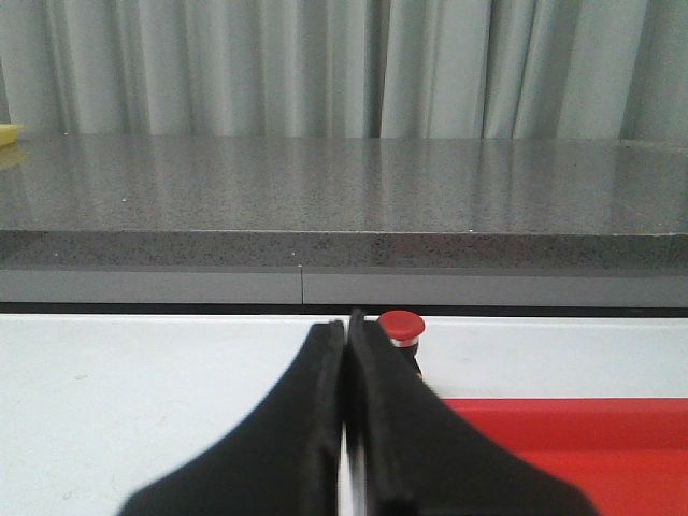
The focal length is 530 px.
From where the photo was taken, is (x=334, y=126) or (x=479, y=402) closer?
(x=479, y=402)

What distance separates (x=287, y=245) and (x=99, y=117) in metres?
0.794

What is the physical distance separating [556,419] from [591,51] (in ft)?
3.129

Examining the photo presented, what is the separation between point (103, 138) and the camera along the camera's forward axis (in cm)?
110.8

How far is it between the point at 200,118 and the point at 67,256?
659 millimetres

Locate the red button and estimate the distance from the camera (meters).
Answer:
[402,327], 0.407 meters

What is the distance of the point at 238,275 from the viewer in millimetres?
573

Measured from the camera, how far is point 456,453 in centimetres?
6.8

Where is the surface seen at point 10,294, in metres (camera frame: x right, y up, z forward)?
(-0.368, -0.066, 0.584)

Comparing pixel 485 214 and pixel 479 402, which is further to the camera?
pixel 485 214

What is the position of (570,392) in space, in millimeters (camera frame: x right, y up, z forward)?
(192, -135, 452)

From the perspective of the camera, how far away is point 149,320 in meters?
0.568

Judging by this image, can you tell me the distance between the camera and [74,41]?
1.071 metres

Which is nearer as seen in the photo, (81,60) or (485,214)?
(485,214)

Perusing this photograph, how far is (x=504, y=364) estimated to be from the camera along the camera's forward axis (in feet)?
1.615

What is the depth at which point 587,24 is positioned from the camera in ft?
3.573

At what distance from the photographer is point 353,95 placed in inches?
42.95

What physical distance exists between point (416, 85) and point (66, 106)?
0.754 meters
